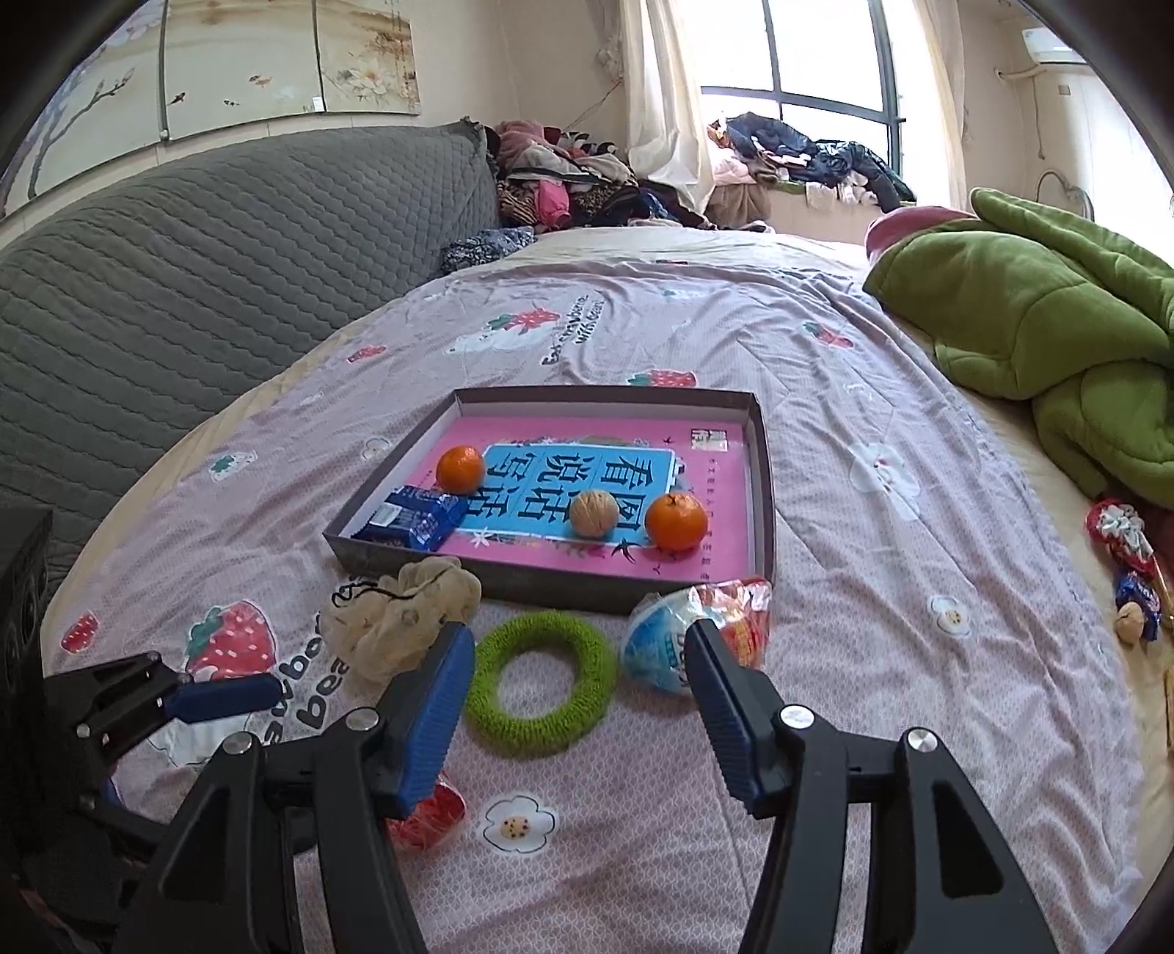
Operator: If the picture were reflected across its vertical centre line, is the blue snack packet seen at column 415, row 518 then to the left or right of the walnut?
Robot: right
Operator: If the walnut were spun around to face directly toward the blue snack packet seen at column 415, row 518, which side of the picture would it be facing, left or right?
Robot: left
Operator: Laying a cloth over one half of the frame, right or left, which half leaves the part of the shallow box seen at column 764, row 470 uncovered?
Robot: left
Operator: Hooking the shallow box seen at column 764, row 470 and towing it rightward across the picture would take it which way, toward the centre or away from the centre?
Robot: away from the centre
